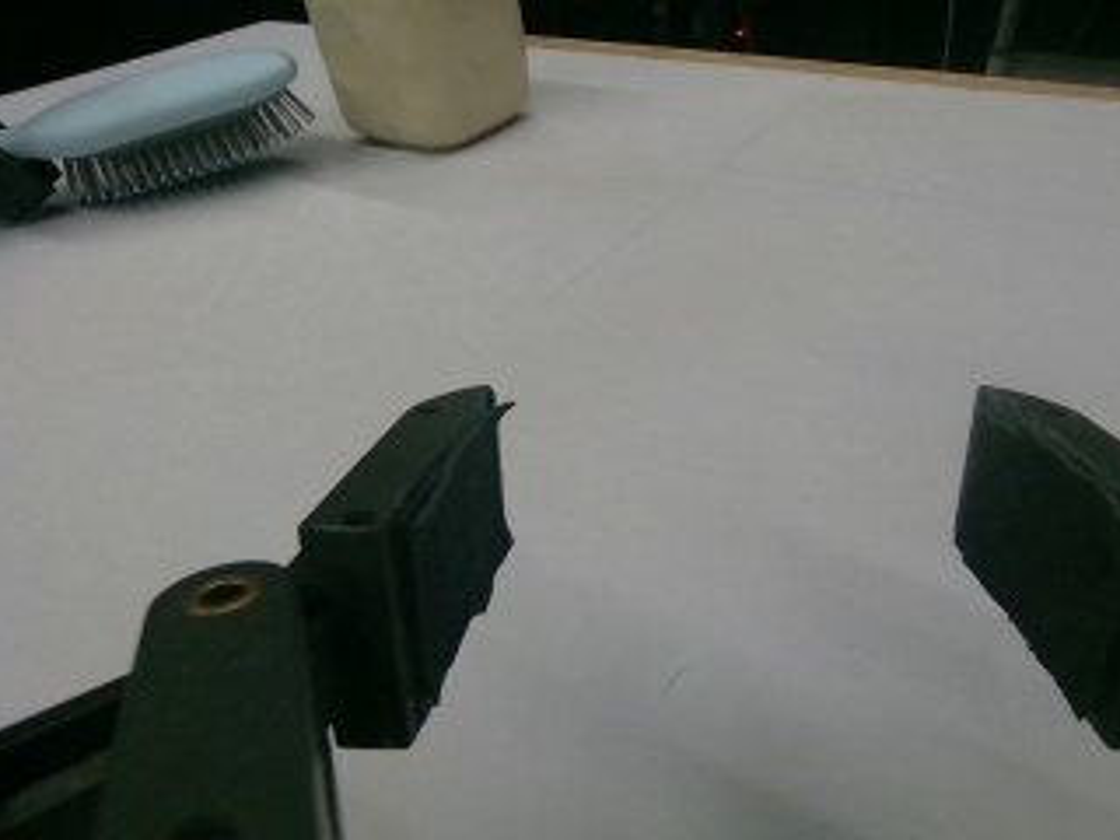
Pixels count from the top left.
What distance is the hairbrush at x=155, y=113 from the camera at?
32.5 centimetres

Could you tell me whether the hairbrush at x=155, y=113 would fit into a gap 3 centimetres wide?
no

